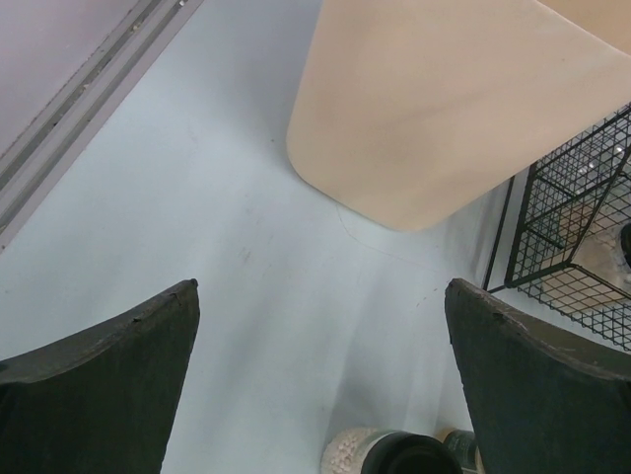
Which is at a greater distance from the camera, the surface at (342, 106) or the surface at (332, 327)?
=> the surface at (332, 327)
Need to know if the surface at (275, 348) is further from the camera than the surface at (469, 72).
=> yes
From the surface at (469, 72), how far is the surface at (84, 36)?
=> around 388 mm
From the surface at (275, 348), how far is the surface at (418, 26)?
=> around 265 mm
